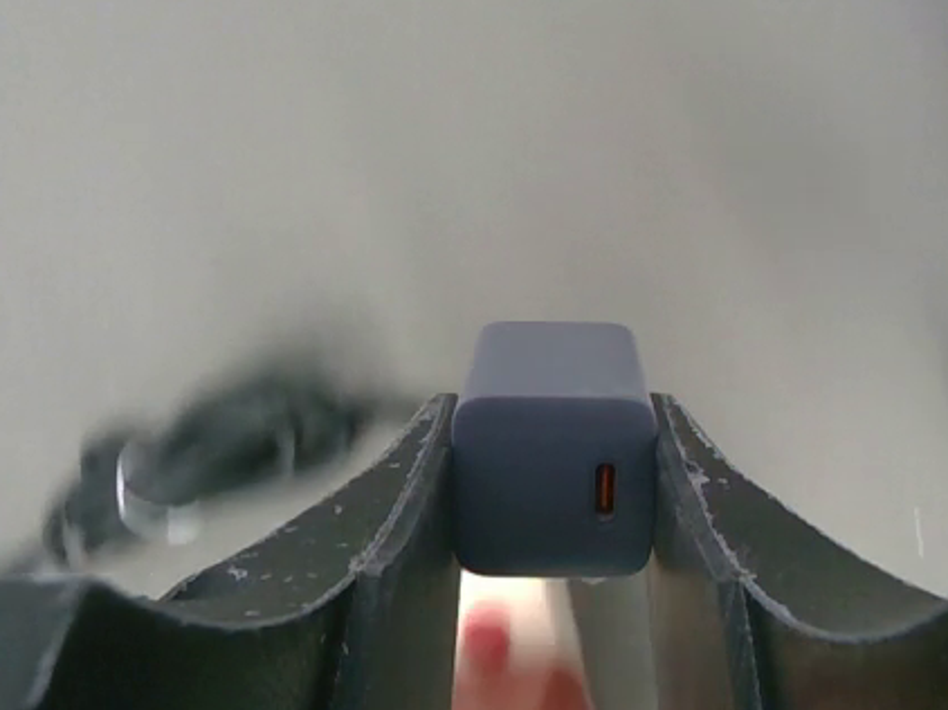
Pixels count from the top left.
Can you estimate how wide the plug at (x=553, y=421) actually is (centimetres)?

2.8cm

